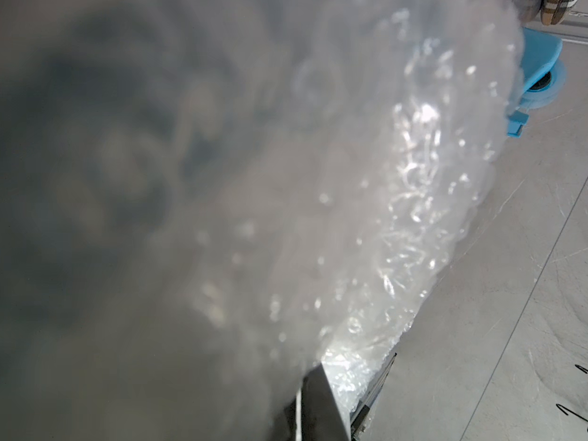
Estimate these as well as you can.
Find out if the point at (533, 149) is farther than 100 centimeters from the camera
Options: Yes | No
No
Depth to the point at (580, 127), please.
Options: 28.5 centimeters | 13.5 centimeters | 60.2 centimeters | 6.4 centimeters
60.2 centimeters
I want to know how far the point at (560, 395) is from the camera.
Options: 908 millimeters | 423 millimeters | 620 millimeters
620 millimeters
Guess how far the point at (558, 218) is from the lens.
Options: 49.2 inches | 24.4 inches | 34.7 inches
24.4 inches
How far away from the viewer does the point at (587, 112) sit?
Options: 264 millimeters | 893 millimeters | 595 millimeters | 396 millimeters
595 millimeters
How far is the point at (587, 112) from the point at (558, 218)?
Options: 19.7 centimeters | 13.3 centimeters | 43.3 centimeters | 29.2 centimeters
19.7 centimeters
